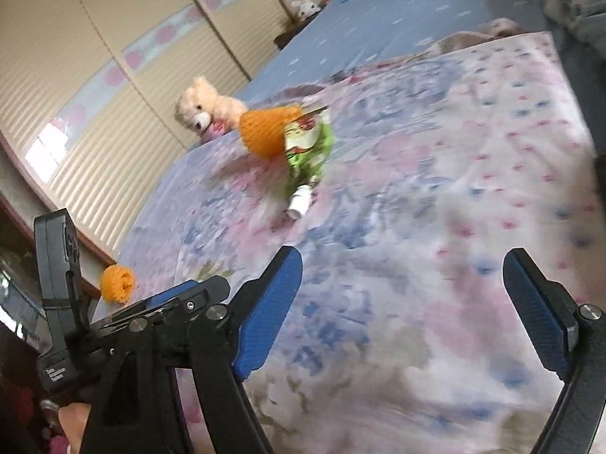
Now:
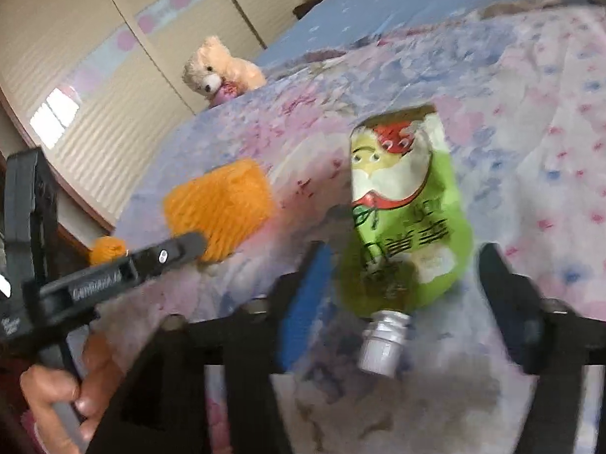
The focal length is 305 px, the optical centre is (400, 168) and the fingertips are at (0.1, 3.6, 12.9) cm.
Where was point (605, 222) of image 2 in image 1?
[516, 228]
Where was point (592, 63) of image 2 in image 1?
[524, 92]
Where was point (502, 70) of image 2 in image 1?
[447, 105]
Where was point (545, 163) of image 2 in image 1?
[473, 183]
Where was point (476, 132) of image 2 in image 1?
[420, 163]
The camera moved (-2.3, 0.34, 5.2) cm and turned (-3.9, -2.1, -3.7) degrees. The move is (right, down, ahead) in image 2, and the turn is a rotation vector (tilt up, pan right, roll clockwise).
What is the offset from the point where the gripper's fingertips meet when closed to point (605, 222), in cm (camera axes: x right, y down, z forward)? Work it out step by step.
Same point in image 1: (516, 228)
Lens distortion: too large to triangulate
Depth by eye ≈ 11.8 cm
Right of the camera ≈ 9.6 cm
Down from the camera ≈ 2.6 cm
From the fingertips = (right, down, depth) − fingertips = (9.6, 2.6, 11.8) − (0.1, 3.6, 12.9) = (9.5, -1.0, -1.1) cm
If I closed now, would that point be between the fingertips? no
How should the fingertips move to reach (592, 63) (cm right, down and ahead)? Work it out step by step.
Same point in image 1: (524, 92)
Lens distortion: too large to triangulate
Depth by eye ≈ 19.6 cm
Right of the camera ≈ 15.2 cm
Down from the camera ≈ -8.3 cm
From the fingertips = (right, down, depth) − fingertips = (15.2, -8.3, 19.6) − (0.1, 3.6, 12.9) = (15.1, -11.9, 6.7) cm
If I closed now, would that point be between the fingertips? no
